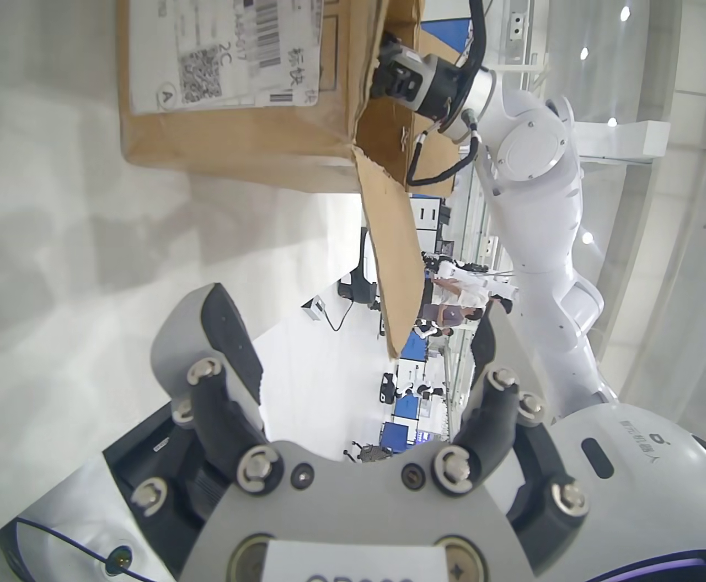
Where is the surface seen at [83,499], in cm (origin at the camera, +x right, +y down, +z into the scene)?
(-42.8, 32.0, 36.0)

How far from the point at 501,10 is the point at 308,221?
22.228 feet

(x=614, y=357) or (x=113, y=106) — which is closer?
(x=113, y=106)

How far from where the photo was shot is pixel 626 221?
4.28m

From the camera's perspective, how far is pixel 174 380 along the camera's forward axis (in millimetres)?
77

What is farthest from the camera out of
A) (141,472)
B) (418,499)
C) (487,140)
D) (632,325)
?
(632,325)

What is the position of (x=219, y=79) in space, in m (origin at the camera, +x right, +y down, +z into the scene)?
(-0.076, -0.114, 0.134)

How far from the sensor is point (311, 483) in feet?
0.18

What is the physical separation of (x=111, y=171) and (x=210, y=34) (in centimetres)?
10.7

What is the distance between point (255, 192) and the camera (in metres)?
0.30

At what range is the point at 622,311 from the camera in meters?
4.40

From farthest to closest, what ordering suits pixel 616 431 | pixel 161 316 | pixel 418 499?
pixel 616 431, pixel 161 316, pixel 418 499

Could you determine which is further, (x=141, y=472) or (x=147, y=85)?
(x=141, y=472)

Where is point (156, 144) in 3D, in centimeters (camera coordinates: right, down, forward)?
(-12.8, -9.1, 15.6)

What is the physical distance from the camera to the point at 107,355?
0.17 meters

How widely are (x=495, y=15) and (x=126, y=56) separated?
691.4 cm

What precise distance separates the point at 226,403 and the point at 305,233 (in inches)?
15.93

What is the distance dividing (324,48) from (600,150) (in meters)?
5.83

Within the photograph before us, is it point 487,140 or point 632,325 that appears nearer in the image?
point 487,140

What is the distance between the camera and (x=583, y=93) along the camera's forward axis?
175.51 inches

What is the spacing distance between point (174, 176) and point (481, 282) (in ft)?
7.26

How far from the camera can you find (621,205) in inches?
172.08

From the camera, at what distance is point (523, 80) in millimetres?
4895
